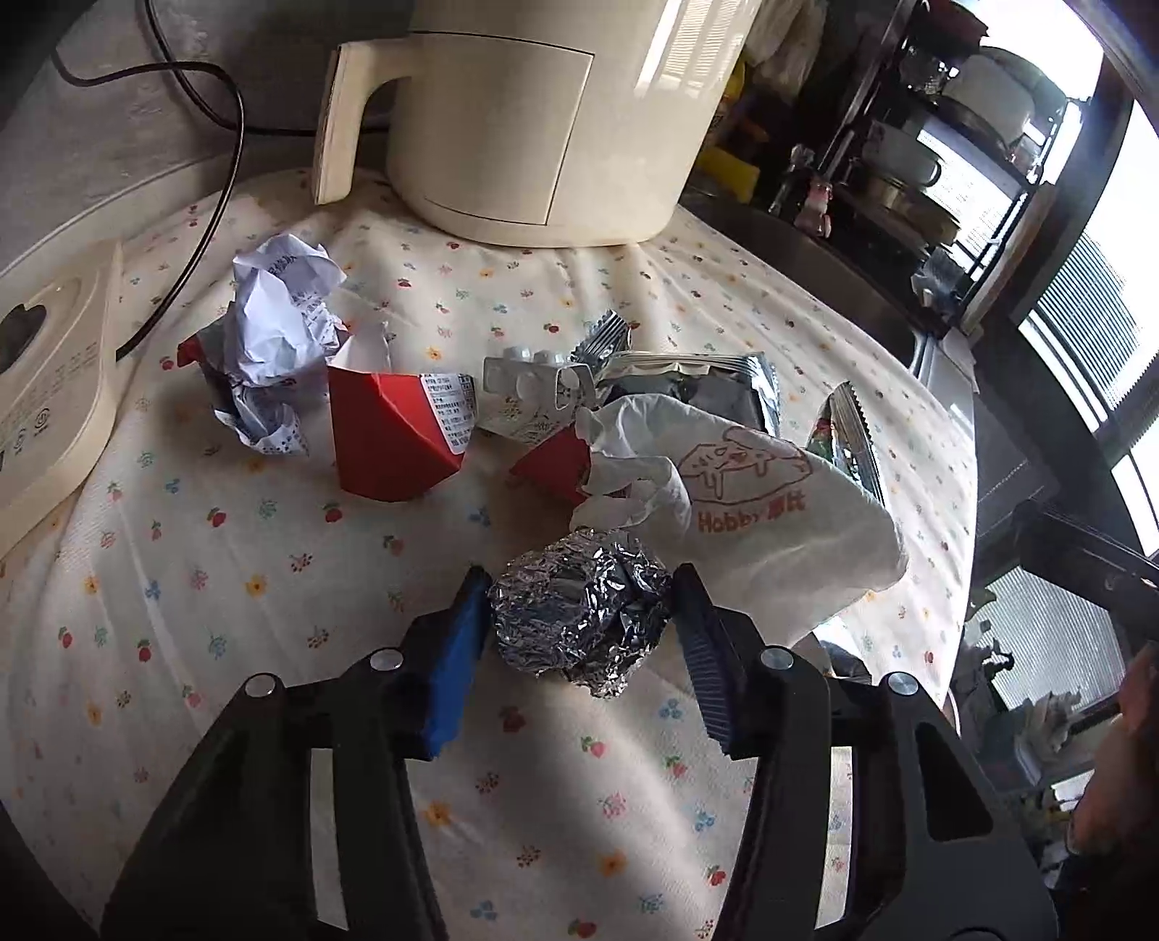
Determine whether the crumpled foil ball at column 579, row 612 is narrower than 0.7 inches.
no
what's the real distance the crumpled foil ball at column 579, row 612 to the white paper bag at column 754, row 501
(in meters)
0.055 meters
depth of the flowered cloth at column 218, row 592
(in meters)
0.102 meters
